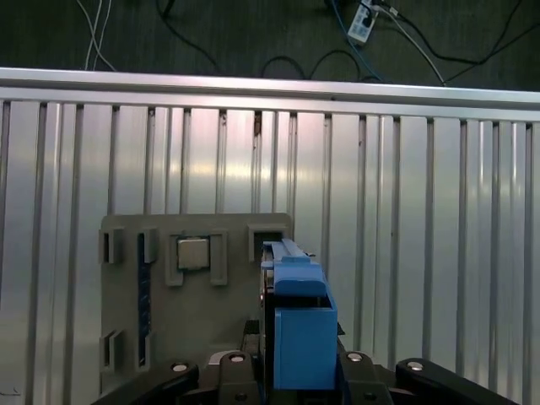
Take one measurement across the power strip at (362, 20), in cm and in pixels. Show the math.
Real span ≈ 7.6 cm
Opposite edges: (355, 17), (373, 25)
Span in the image = √((373 - 355)² + (25 - 17)²) = 20 px
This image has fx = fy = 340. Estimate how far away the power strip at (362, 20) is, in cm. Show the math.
Distance = focal length · real span / span in the image = 340 · 7.6 / 20 = 129.2 cm
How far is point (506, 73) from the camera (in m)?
1.279
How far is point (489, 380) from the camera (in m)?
0.384
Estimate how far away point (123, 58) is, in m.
1.218
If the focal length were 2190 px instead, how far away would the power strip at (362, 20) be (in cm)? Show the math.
Distance = focal length · real span / span in the image = 2190 · 7.6 / 20 = 832.2 cm
